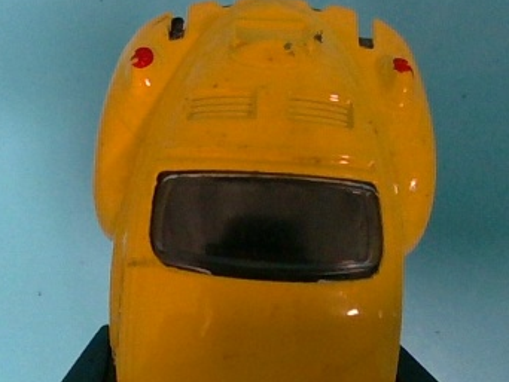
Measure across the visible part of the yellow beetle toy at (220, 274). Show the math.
Physical span ~ 3.5 cm
Edges: (110, 274), (404, 274)
Span in pixels = 404 - 110 = 294 px
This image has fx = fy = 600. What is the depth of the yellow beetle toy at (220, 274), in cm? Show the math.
Depth = focal length * physical span / span in pixels = 600 * 3.5 / 294 = 7.1 cm
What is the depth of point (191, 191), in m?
0.070
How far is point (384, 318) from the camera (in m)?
0.070
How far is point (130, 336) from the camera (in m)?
0.071
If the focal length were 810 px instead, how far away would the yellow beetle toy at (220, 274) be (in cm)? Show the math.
Depth = focal length * physical span / span in pixels = 810 * 3.5 / 294 = 9.6 cm
